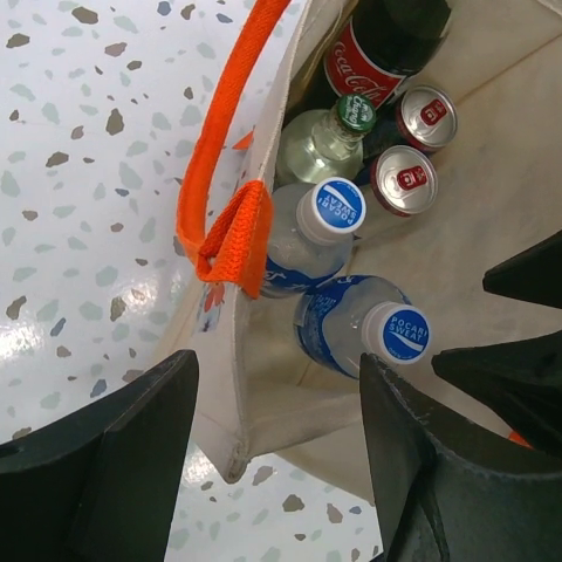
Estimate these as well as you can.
Quick one: lateral offset from the jaws to the silver can at column 397, row 184? -> Right 3.1 inches.
Along the tool's pointing axis, how far past the tip is the green-capped bottle at column 320, row 145? -> Roughly 7.5 inches.
For alignment with the green-capped bottle at column 320, row 145, would you move the gripper left or right? -> Right.
Which way should I jog the tool to line it up with the orange handle at column 231, row 254, left or right? -> Left.
How far is the Coca-Cola bottle at column 390, row 38 from where the fingertips are? -> Roughly 8.7 inches.
